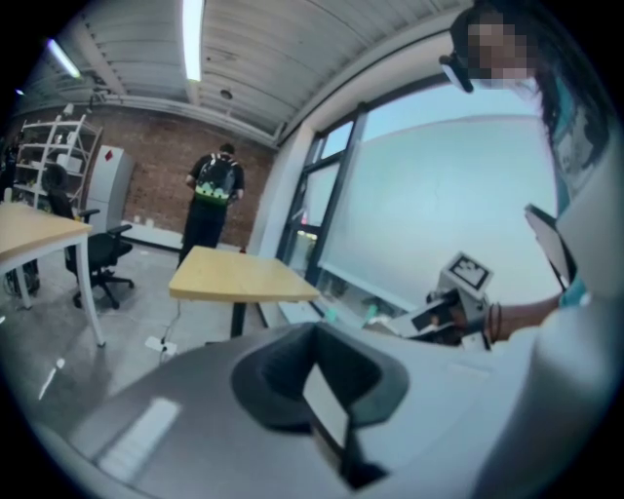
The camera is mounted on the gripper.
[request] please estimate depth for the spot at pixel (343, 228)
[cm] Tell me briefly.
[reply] The z-distance from the camera to the spot at pixel (343, 228) is 127.4 cm.
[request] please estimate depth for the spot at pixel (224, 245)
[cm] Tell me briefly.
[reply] The z-distance from the camera to the spot at pixel (224, 245) is 272.5 cm.
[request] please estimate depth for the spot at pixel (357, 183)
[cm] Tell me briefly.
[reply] The z-distance from the camera to the spot at pixel (357, 183) is 122.5 cm.
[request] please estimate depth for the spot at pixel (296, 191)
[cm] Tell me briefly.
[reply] The z-distance from the camera to the spot at pixel (296, 191) is 206.5 cm.
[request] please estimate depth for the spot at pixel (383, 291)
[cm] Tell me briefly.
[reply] The z-distance from the camera to the spot at pixel (383, 291) is 86.5 cm.
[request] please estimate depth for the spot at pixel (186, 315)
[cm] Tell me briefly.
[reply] The z-distance from the camera to the spot at pixel (186, 315) is 103.6 cm.
